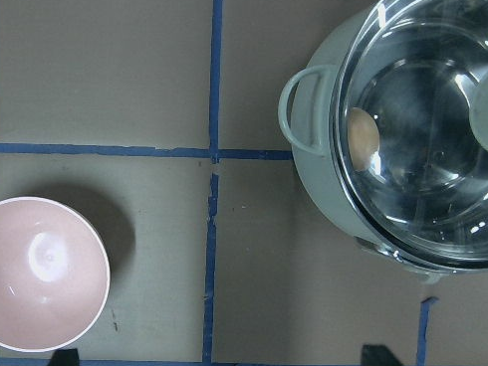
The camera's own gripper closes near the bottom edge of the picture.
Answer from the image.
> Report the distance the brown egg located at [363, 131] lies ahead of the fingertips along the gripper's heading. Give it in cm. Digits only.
26.1
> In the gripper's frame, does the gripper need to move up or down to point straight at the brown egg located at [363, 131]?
up
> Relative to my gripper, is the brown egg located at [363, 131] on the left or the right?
right
